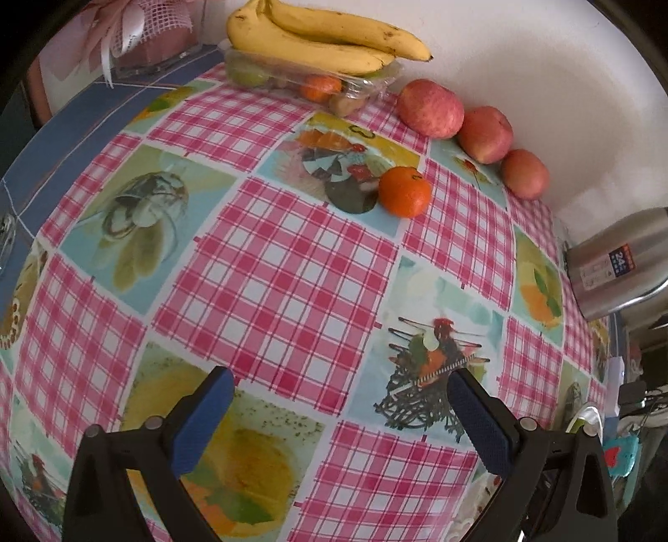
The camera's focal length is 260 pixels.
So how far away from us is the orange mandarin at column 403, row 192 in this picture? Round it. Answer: 16 centimetres.
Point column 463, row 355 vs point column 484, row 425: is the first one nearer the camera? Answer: Nope.
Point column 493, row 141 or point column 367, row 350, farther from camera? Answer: Point column 493, row 141.
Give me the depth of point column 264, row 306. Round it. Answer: 14 centimetres.
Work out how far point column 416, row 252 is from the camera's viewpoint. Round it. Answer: 18 centimetres.
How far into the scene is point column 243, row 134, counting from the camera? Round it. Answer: 17 centimetres.
